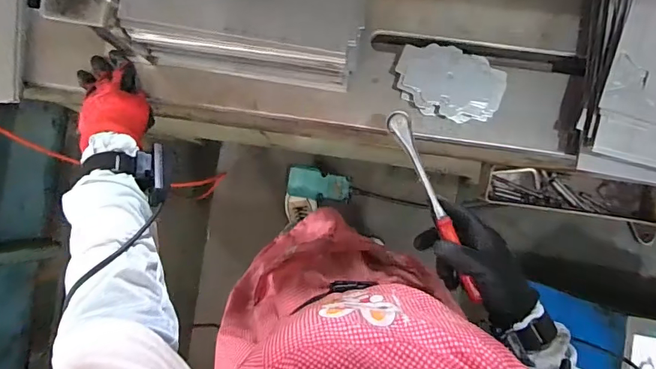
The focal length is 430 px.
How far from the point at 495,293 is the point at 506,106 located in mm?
251

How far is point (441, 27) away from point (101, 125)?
1.444 feet

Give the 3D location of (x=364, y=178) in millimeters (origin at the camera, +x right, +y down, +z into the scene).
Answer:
(121, -19, 1428)

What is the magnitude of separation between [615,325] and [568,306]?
0.350 ft

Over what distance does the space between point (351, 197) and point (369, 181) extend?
8.7cm

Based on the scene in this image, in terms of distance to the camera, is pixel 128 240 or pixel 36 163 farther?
pixel 36 163

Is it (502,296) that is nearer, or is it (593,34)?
(502,296)

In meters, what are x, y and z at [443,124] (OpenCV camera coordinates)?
(0.148, -0.078, 0.551)

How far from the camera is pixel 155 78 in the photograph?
57.2cm

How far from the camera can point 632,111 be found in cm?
48.7

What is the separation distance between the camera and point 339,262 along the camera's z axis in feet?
1.782

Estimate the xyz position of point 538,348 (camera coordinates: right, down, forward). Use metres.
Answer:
(0.204, 0.159, 0.417)

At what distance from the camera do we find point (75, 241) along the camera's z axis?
409mm

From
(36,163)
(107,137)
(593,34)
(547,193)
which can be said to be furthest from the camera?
(36,163)

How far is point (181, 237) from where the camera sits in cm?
154.4

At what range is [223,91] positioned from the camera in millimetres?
572

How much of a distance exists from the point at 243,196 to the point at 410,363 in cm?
125.5

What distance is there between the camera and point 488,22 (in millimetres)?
575

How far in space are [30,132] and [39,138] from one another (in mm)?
34

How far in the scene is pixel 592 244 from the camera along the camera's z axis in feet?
5.159

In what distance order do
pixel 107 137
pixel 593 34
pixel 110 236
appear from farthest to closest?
pixel 593 34 > pixel 107 137 > pixel 110 236

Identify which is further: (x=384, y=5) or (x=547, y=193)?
(x=547, y=193)

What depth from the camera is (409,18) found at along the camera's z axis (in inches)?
21.85
